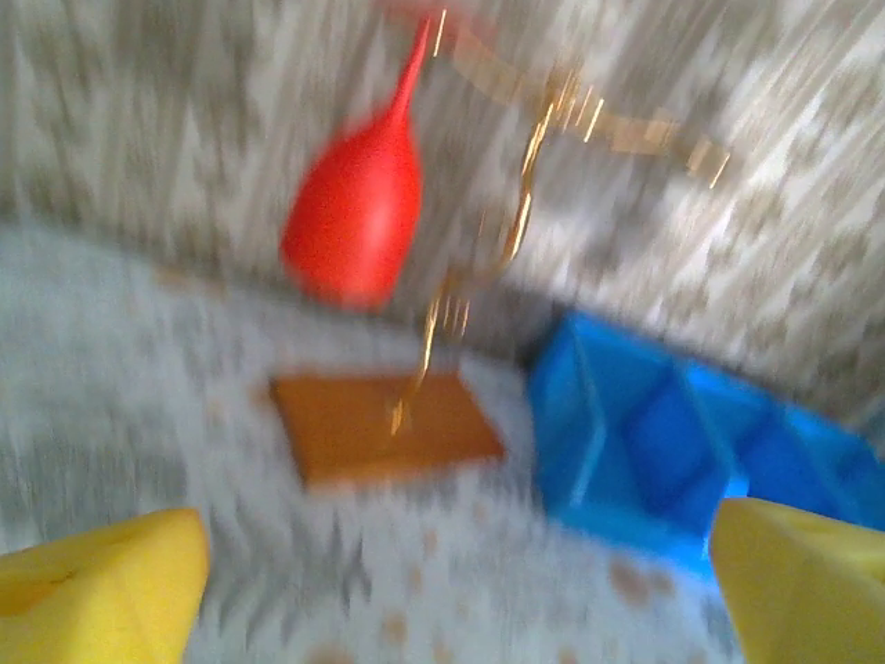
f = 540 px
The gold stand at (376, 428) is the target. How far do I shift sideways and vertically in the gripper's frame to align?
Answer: You'd move 0.066 m left and 0.216 m down.
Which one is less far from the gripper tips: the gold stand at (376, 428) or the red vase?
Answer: The red vase is closer.
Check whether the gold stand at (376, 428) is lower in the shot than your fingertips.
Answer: No.
